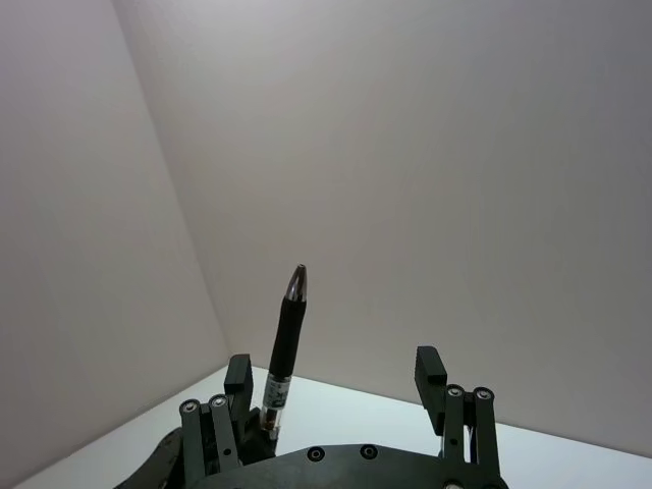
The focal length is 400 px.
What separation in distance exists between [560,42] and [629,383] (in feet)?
1.059

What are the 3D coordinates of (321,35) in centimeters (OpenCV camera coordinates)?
(-0.2, -26.8, 51.0)

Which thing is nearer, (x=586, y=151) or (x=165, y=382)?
(x=586, y=151)

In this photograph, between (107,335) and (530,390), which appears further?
(107,335)

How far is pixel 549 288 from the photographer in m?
0.408

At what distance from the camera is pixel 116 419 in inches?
31.23

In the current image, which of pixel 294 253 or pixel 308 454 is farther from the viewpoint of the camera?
pixel 294 253

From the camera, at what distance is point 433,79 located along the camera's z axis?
428 mm

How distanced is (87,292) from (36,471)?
315 mm

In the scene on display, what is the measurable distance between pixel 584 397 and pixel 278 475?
438 mm

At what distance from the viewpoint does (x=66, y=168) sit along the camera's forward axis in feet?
2.473

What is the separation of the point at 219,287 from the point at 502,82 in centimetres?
72.3

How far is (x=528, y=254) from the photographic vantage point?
41.3 centimetres

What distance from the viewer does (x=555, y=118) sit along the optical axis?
0.360 m

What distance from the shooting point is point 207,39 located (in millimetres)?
666

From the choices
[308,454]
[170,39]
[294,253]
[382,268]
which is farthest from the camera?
[170,39]

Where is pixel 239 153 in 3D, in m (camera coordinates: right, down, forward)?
(-0.146, -0.161, 0.705)

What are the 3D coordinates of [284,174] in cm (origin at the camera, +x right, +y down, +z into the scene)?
(-6.1, -11.2, 64.2)

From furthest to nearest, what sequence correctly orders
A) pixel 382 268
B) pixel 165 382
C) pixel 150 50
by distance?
1. pixel 165 382
2. pixel 150 50
3. pixel 382 268

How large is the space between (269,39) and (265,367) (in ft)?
2.104

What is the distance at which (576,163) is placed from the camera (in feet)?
1.176

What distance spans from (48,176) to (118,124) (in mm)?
177

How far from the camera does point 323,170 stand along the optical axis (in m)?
0.581
